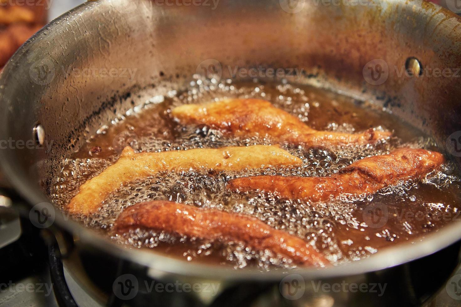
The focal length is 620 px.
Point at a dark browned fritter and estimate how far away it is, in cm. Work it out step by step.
Pixel: (267, 123)
Edges: (175, 108), (387, 137)
Span in the image = √((387 − 175)² + (137 − 108)²) = 214 px
Physical span ≈ 13.8 cm
Depth = focal length × physical span ÷ span in the image = 620 × 13.8 ÷ 214 = 40.0 cm
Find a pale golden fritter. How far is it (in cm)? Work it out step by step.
Pixel: (175, 163)
Edges: (70, 202), (299, 158)
Span in the image = √((299 − 70)² + (202 − 158)²) = 233 px
Physical span ≈ 13.7 cm
Depth = focal length × physical span ÷ span in the image = 620 × 13.7 ÷ 233 = 36.5 cm
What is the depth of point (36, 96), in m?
0.347
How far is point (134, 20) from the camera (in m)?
0.425
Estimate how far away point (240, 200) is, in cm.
34.3
